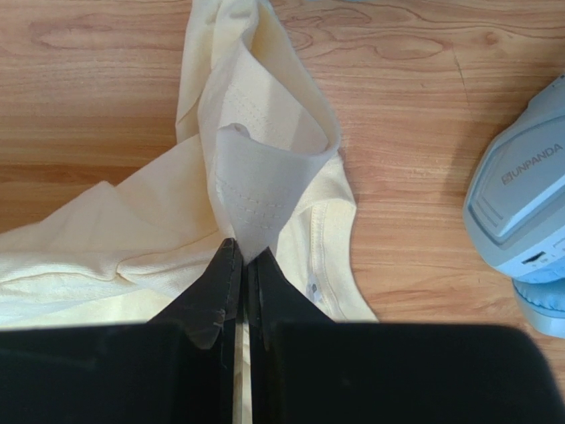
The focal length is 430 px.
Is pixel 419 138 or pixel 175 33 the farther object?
pixel 419 138

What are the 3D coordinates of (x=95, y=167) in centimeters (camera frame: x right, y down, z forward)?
(-13.2, -3.1, 29.5)

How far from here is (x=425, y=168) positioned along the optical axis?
32.3 cm

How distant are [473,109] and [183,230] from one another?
0.215 metres

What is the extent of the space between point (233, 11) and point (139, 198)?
0.444ft

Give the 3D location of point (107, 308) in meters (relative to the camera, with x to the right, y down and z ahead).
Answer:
(-0.140, 0.077, 0.336)

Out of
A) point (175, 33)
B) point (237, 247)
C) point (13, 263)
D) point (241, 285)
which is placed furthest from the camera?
point (13, 263)

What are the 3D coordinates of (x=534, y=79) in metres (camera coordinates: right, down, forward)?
(0.169, -0.089, 0.300)

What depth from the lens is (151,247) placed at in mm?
286

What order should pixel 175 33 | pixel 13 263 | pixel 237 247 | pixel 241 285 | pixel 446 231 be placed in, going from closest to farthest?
pixel 241 285, pixel 237 247, pixel 175 33, pixel 13 263, pixel 446 231

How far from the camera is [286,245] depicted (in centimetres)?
32.4

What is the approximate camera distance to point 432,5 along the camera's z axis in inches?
10.64

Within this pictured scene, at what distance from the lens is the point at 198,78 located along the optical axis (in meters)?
0.266

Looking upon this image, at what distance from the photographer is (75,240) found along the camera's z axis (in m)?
0.294

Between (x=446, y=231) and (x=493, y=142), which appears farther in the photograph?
(x=446, y=231)

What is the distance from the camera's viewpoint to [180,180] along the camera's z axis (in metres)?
0.282

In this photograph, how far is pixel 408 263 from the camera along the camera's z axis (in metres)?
0.362

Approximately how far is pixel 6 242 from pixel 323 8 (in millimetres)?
273

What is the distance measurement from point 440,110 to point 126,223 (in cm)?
23.0

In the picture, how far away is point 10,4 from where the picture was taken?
0.792ft

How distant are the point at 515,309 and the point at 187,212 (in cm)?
30.4

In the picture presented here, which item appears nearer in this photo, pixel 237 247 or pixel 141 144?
pixel 237 247

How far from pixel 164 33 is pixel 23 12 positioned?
0.280 ft
